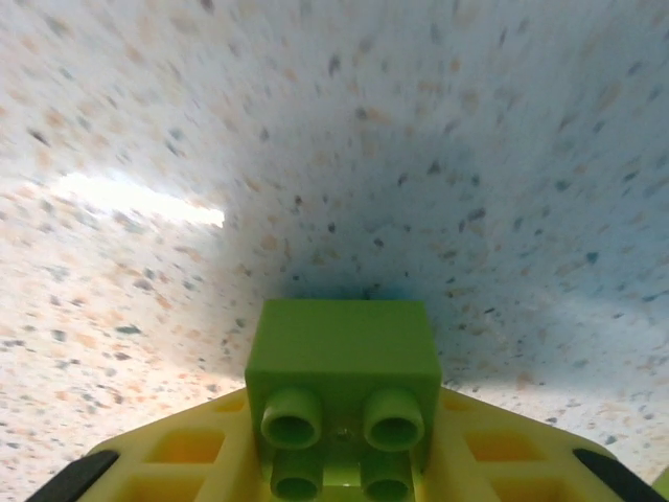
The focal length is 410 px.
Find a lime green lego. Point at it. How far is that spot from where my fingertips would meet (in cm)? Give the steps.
Where the fingertips would meet: at (342, 407), depth ~ 9.3 cm
Lime green lego: at (345, 373), depth ~ 6.9 cm
Forward = object depth - fingertip depth = 6.9 - 9.3 = -2.4 cm
Right of the fingertips ~ 0.0 cm
Down from the fingertips ~ -1.5 cm
Distance = sqrt(forward**2 + right**2 + down**2) = sqrt((-2.4)**2 + 0.0**2 + (-1.5)**2) = 2.8 cm
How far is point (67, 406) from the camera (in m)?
0.110
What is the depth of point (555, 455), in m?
0.062
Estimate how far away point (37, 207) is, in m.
0.082
